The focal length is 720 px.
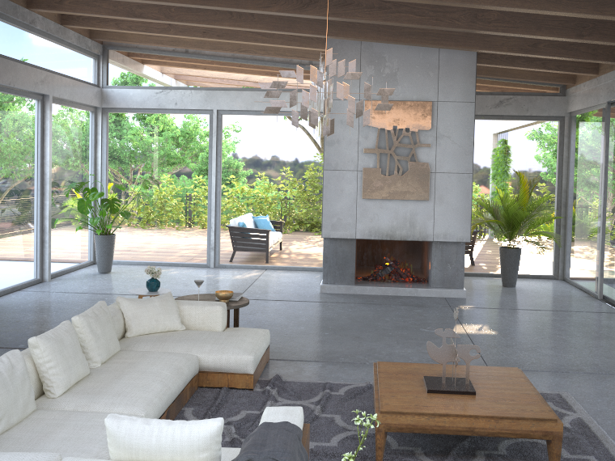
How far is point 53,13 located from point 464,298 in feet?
23.2

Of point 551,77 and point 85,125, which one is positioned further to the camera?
point 85,125

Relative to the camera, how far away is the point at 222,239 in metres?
12.3

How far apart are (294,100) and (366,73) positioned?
5.61 meters

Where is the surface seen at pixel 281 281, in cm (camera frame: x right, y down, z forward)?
(-40, 78, 1092)

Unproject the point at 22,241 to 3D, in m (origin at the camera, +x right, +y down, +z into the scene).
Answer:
(-3.89, 0.15, 9.84)

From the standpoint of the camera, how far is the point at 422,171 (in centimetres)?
974

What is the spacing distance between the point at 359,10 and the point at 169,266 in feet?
20.0

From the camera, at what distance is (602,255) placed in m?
9.94

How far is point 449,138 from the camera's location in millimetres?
9714

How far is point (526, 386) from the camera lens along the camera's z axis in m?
4.66

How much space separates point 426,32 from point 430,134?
1410 mm

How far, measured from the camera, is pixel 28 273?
33.1 ft

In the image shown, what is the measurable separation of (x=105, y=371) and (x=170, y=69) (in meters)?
8.14

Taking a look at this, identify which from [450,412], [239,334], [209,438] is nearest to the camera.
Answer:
[209,438]

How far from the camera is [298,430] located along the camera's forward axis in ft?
11.0

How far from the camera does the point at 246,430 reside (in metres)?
4.73

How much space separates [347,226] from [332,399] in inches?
186

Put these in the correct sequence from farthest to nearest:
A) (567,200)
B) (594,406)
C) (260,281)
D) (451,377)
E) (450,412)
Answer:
(567,200) → (260,281) → (594,406) → (451,377) → (450,412)

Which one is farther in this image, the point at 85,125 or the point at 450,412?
the point at 85,125

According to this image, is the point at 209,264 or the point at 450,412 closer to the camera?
the point at 450,412

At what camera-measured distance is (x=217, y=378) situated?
18.3 feet

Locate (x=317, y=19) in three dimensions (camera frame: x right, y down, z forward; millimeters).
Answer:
(130, -2711, 9121)
